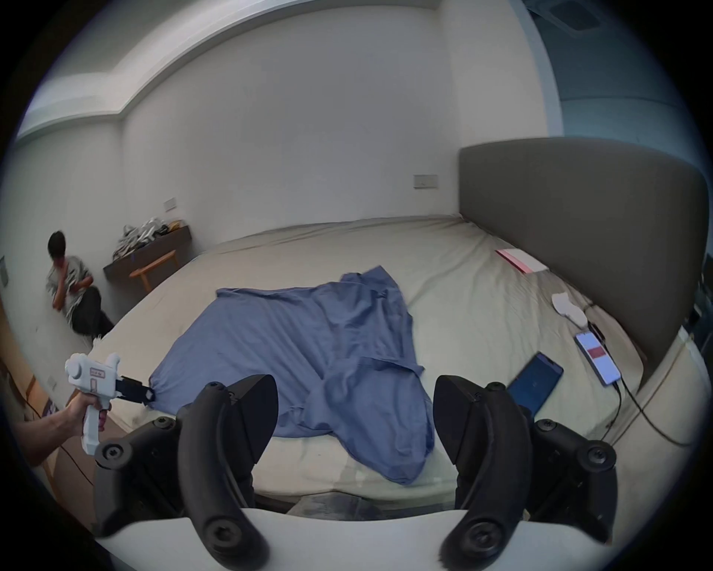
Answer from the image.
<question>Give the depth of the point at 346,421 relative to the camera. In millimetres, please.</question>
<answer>270 millimetres</answer>
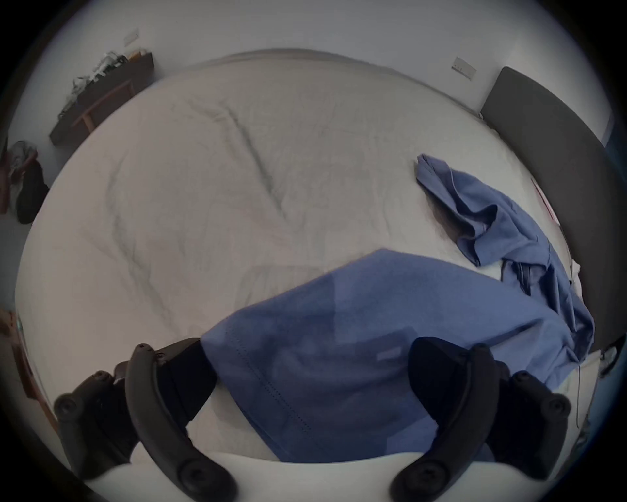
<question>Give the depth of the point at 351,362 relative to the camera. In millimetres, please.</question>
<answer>110 millimetres</answer>
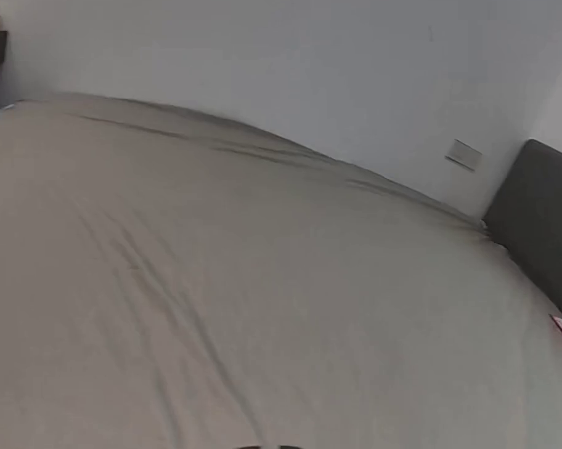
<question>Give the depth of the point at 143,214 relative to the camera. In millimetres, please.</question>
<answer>565 millimetres</answer>
